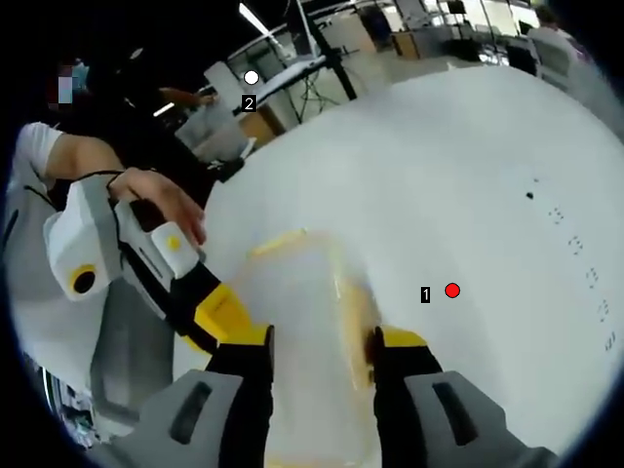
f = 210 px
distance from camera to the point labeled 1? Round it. The point labeled 1 sits 15 centimetres from the camera.
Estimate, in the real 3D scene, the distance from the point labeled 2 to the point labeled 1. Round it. The point labeled 2 and the point labeled 1 are 581 centimetres apart.
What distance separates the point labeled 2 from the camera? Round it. The camera depth at the point labeled 2 is 384 centimetres.
